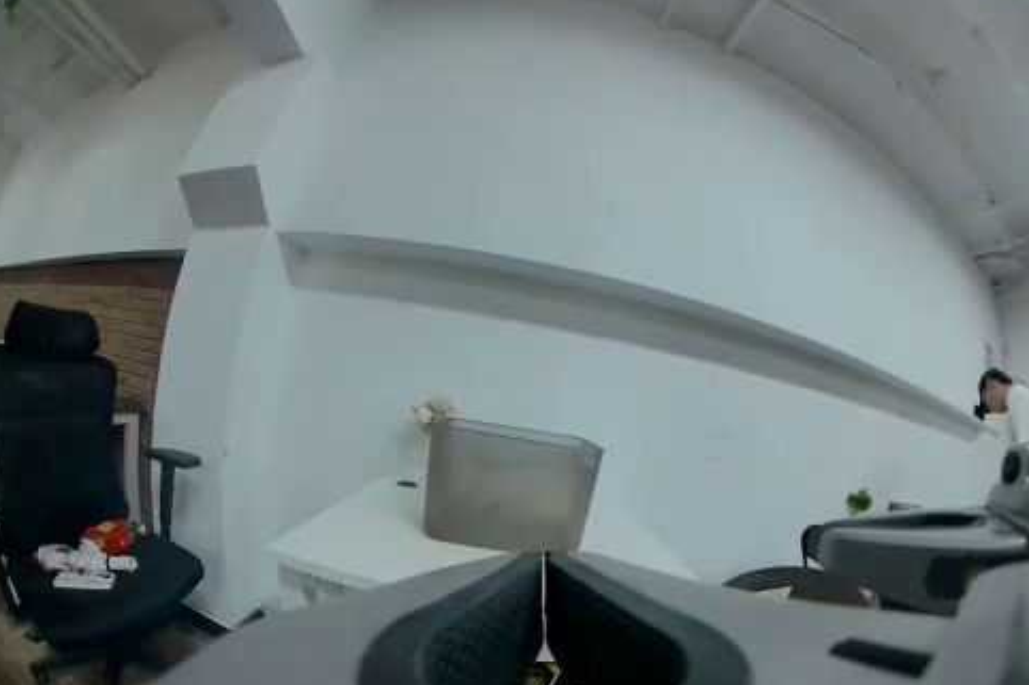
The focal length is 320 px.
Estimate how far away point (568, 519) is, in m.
0.636
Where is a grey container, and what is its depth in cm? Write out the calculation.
Pixel: (502, 489)
Opposite edges: (428, 476), (590, 502)
Size in pixels = √((590 − 428)² + (502 − 476)²) = 164 px
Physical size ≈ 33.1 cm
Depth = focal length × physical size / size in pixels = 320 × 33.1 / 164 = 64.6 cm
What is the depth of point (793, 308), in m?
0.997
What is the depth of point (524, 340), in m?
1.047
